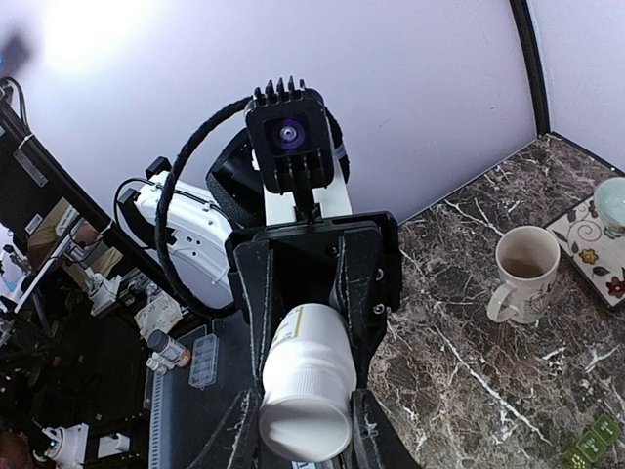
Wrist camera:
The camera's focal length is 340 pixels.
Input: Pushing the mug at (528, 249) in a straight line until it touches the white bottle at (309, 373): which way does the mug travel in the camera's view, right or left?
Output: Left
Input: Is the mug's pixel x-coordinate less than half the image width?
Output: No
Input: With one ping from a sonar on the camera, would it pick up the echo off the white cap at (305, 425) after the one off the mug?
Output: No
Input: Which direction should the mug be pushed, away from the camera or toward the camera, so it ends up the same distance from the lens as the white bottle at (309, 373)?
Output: Toward the camera
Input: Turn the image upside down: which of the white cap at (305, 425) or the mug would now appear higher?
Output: The white cap
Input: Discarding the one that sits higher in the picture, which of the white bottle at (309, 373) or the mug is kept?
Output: The white bottle
